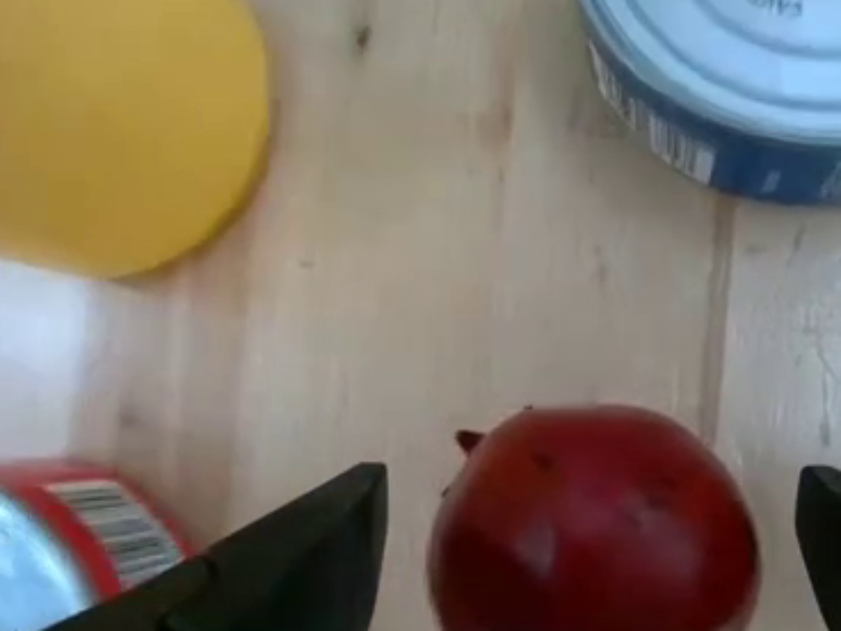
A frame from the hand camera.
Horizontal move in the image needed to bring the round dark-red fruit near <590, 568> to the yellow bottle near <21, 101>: left.
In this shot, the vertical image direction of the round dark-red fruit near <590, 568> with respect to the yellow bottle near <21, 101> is down.
